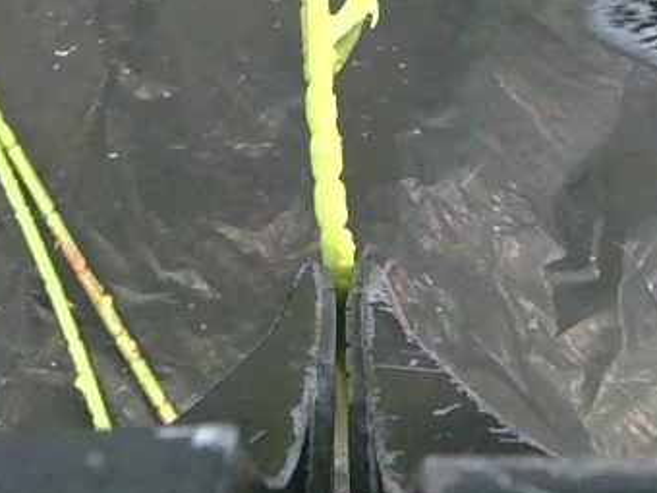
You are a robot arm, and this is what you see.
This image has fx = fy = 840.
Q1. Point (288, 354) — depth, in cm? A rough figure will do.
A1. 10

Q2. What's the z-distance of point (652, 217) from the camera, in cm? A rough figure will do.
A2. 39

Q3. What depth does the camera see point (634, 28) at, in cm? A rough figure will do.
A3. 14

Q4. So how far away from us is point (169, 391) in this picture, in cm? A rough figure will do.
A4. 30

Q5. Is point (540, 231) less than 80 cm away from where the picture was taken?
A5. yes

